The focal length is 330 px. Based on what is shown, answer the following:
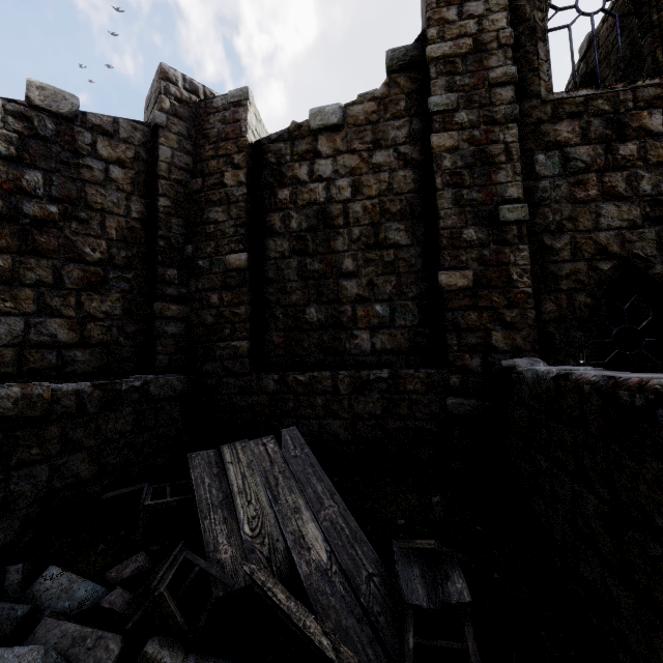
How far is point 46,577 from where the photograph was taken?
113 inches

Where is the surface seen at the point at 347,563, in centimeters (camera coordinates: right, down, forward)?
(15, 219, 313)

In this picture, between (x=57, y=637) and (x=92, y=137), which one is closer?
(x=57, y=637)

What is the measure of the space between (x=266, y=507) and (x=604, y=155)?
7.08 m

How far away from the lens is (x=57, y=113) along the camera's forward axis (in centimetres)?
551

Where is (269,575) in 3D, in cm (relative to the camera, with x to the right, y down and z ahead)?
(-46, 183, 249)

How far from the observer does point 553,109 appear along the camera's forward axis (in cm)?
548

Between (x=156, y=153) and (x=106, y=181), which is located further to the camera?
(x=156, y=153)

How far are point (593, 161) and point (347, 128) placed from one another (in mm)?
4149

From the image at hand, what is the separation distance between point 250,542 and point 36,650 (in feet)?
5.17

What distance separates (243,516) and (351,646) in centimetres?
150

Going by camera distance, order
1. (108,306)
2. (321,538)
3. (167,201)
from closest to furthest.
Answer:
(321,538), (108,306), (167,201)

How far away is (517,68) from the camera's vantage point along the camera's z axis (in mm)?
5680

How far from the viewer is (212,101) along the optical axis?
6.76 meters

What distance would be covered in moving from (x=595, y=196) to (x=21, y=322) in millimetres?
9128

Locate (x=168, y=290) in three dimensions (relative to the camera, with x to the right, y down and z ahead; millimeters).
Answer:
(-3072, -771, 6242)

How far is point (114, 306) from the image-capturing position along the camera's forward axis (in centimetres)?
589

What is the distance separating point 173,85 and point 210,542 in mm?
7905

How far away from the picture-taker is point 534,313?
500 cm

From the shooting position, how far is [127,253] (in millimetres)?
6082

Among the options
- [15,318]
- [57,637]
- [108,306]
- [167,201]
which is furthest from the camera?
[167,201]

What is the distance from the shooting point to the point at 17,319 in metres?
5.04

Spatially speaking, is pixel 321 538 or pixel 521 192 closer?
pixel 321 538
